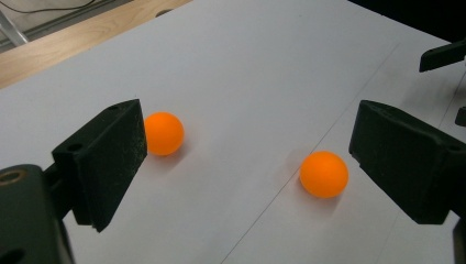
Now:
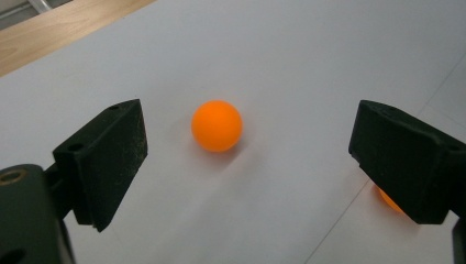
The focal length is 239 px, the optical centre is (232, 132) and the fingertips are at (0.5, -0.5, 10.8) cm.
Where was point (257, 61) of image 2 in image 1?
[204, 81]
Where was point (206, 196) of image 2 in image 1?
[152, 193]
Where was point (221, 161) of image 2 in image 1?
[168, 163]
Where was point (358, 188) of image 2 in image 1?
[286, 180]
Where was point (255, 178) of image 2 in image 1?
[197, 176]
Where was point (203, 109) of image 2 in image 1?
[149, 119]
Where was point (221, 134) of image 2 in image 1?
[165, 140]
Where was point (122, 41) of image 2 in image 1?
[87, 68]
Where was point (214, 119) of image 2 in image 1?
[157, 126]
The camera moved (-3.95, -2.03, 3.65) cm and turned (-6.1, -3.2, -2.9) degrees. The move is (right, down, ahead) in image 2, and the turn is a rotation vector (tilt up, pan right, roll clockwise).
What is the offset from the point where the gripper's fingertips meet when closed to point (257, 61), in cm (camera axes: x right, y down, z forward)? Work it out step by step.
In image 1: (204, 81)
Lens distortion: small
Without the rotation = (204, 81) rotated by (6.1, 3.2, 2.9) degrees = (220, 53)
Disparity in x = 220 - 257 = -37 px
Pixels from centre = 220 - 232 = -12 px
Depth = (focal length × move right - pixels from centre × move ahead) / disparity = (239 × (-3.95) - (-12) × 3.65) / (-37) = (-944.05 - (-43.8)) / (-37) = -900.25 / (-37) = 24.3 cm
Right of the camera = (x - centre x) × depth / focal length = (257 - 232) × 24.3 / 239 = 2.5 cm
Down from the camera = (y - centre y) × depth / focal length = (61 - 132) × 24.3 / 239 = -7.2 cm
From the fingertips = (right, down, depth) - fingertips = (2.5, -7.2, 24.3) - (0.5, -0.5, 10.8) = (2.0, -6.7, 13.5) cm
Is that point where the fingertips would close? no
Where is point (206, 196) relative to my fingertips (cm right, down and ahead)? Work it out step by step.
In image 1: (152, 193)
Lens distortion: small
Without the rotation = (152, 193) rotated by (6.1, 3.2, 2.9) degrees = (166, 162)
Disparity in x = 166 - 206 = -40 px
Pixels from centre = 166 - 232 = -66 px
Depth = (focal length × move right - pixels from centre × move ahead) / disparity = (239 × (-3.95) - (-66) × 3.65) / (-40) = (-944.05 - (-240.9)) / (-40) = -703.15 / (-40) = 17.6 cm
Right of the camera = (x - centre x) × depth / focal length = (206 - 232) × 17.6 / 239 = -1.9 cm
Down from the camera = (y - centre y) × depth / focal length = (196 - 132) × 17.6 / 239 = 4.7 cm
From the fingertips = (right, down, depth) - fingertips = (-1.9, 4.7, 17.6) - (0.5, -0.5, 10.8) = (-2.4, 5.2, 6.8) cm
Is that point where the fingertips would close? no
